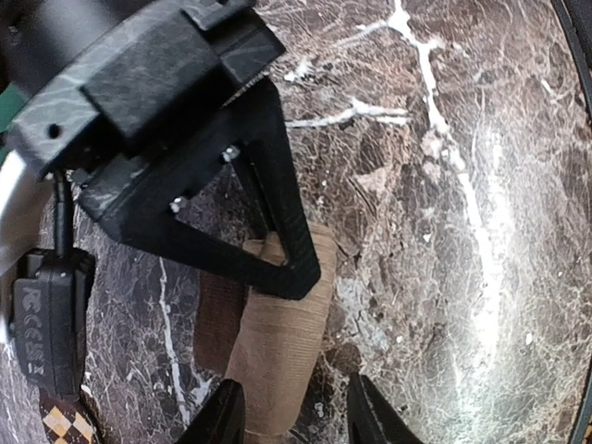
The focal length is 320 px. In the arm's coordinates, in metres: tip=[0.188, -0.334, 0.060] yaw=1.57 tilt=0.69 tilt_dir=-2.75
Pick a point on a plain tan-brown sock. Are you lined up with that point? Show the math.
Plain tan-brown sock: at (274, 353)
Spot straight below the gripper: (327, 356)
Error right in the image: about -0.016 m
Error up in the image: about 0.006 m
Image right, in the arm's axes = (cos(yaw), sin(yaw)) = (cos(1.57), sin(1.57)) = (0.001, 1.000)
Image up, in the arm's axes = (-sin(yaw), cos(yaw)) = (-1.000, 0.001)
Move = error right * image right + error up * image up = -0.016 * (0.001, 1.000) + 0.006 * (-1.000, 0.001) = (-0.006, -0.016) m
Goal = tip + move = (0.188, -0.334) + (-0.006, -0.016) = (0.182, -0.350) m
Length of the move = sqrt((-0.006)^2 + (-0.016)^2) = 0.017 m
Lined up (within 0.02 m)? 0.017 < 0.02, so yes
